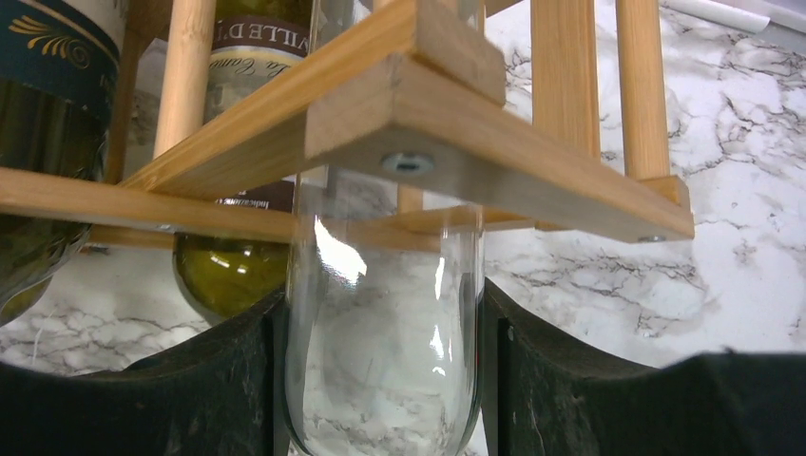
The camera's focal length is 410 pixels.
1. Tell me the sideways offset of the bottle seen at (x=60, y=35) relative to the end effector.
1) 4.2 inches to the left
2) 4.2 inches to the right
1)
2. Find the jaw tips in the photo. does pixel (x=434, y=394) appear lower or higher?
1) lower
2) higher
1)
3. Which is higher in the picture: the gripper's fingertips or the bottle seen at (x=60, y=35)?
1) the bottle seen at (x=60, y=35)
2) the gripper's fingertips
1)
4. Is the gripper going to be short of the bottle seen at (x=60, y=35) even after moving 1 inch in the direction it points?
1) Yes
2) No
1)
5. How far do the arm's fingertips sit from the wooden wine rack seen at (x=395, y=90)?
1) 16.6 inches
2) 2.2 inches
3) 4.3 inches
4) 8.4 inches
3)
